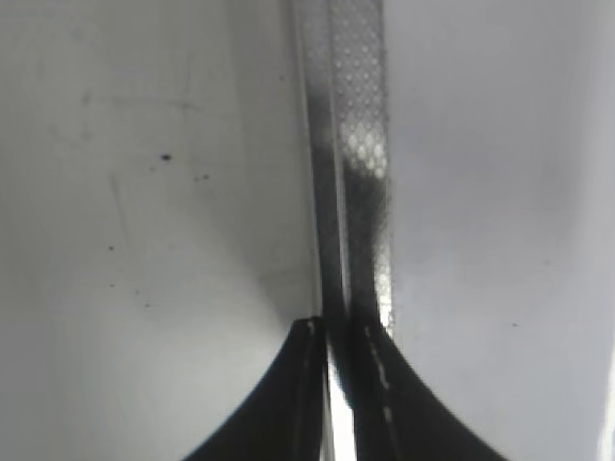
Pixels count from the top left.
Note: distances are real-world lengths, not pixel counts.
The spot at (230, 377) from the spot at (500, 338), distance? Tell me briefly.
approx 0.068 m
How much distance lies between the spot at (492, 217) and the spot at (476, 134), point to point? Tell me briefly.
Roughly 0.020 m in a straight line.
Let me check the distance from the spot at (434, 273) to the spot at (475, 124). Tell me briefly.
Around 0.035 m.
